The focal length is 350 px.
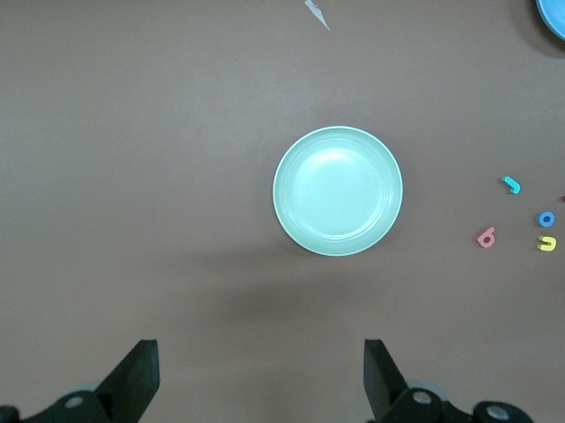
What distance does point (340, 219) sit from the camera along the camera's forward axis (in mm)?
549

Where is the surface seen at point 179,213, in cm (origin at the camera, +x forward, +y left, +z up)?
(55.3, 16.3, -0.3)

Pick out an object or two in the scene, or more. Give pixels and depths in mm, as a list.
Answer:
- green plate [336,191]: 545 mm

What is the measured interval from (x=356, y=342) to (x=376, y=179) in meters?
0.276

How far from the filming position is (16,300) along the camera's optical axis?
567mm

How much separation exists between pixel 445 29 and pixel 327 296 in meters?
0.453

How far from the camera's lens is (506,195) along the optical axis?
556 millimetres

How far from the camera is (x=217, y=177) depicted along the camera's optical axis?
1.794ft

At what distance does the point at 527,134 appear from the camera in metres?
0.545

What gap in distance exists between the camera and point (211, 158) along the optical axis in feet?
1.782

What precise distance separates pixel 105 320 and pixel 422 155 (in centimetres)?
58.0

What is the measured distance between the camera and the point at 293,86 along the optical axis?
0.531m

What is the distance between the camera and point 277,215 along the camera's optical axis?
527 mm

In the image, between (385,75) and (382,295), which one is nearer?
(385,75)

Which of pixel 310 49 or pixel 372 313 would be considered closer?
pixel 310 49

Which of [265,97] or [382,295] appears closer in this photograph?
[265,97]

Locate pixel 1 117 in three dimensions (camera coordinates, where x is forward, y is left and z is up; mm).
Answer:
(531, 429, 144)

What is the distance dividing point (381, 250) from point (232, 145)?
29.0cm
